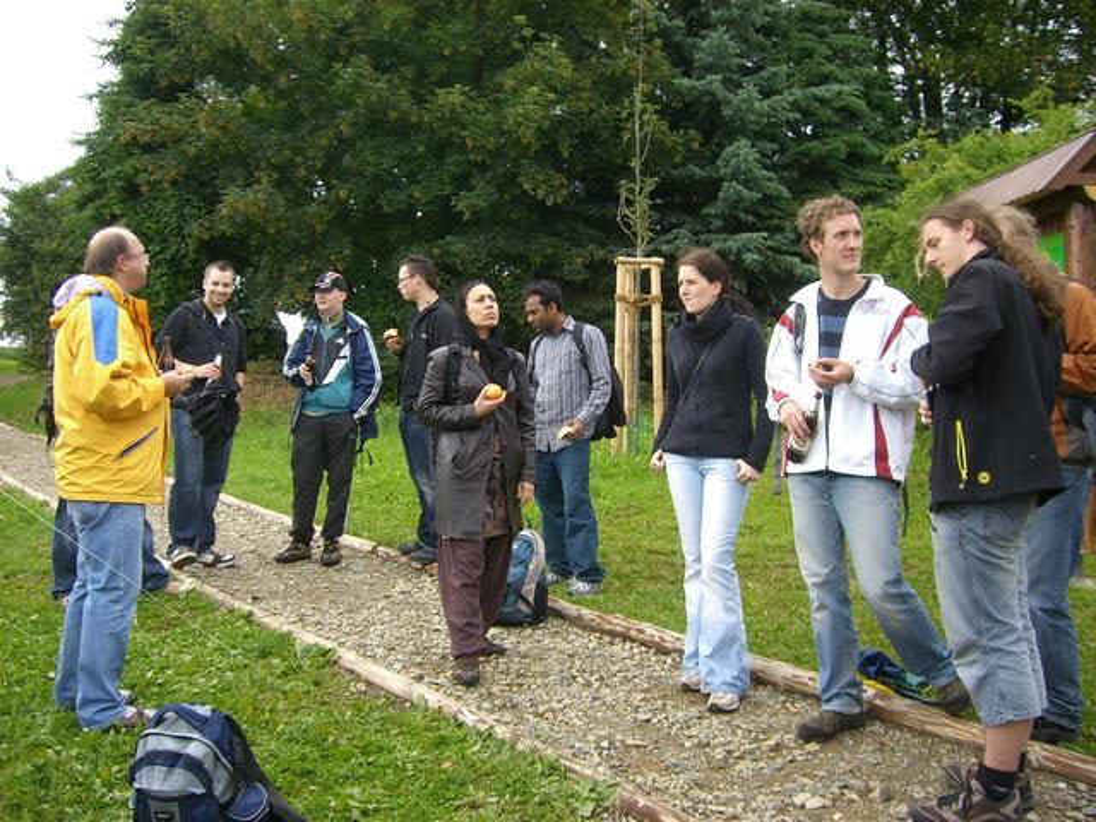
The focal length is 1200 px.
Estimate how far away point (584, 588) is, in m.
6.45
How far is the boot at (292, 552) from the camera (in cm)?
745.5
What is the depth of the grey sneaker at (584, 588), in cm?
650.0
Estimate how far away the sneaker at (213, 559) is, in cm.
720.0
